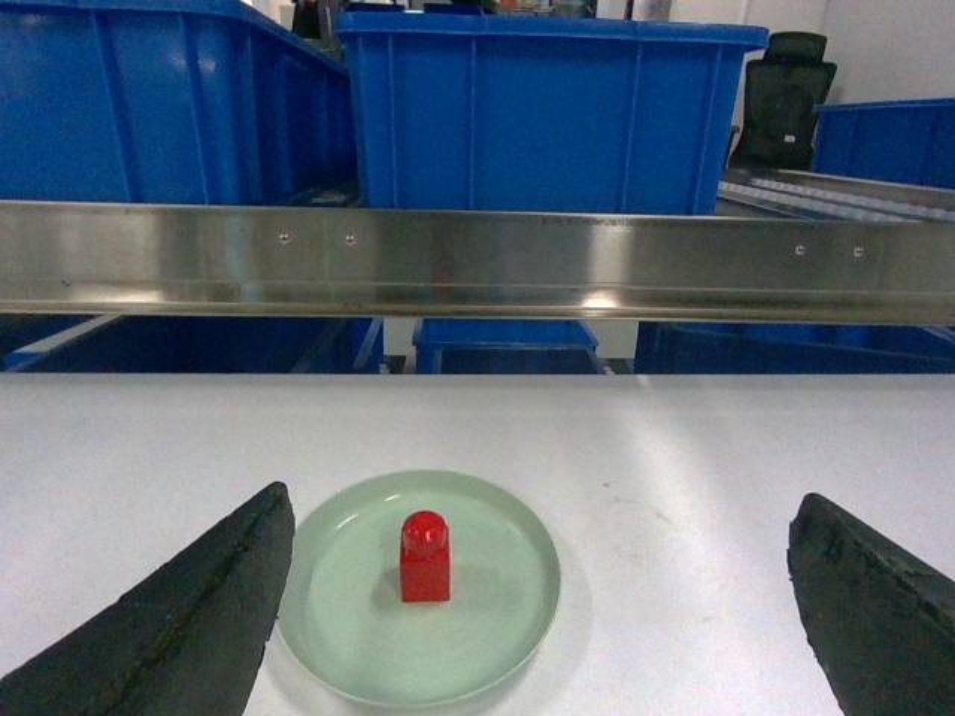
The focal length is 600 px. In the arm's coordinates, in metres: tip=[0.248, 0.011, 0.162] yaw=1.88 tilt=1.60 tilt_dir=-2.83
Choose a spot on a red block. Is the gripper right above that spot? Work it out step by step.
Red block: at (426, 557)
Where the gripper would land: below the image
Error right in the image ≈ -0.044 m
Error up in the image ≈ 0.184 m
Image right, in the arm's axes = (cos(yaw), sin(yaw)) = (cos(1.88), sin(1.88)) = (-0.304, 0.953)
Image up, in the arm's axes = (-sin(yaw), cos(yaw)) = (-0.953, -0.304)
Move = error right × image right + error up × image up = -0.044 × (-0.304, 0.953) + 0.184 × (-0.953, -0.304) = (-0.162, -0.098) m
Target = tip + move = (0.248, 0.011) + (-0.162, -0.098) = (0.086, -0.087) m
Distance to move = √((-0.162)² + (-0.098)²) = 0.189 m
Lined up (within 0.02 m)? 0.189 ≥ 0.02, so no
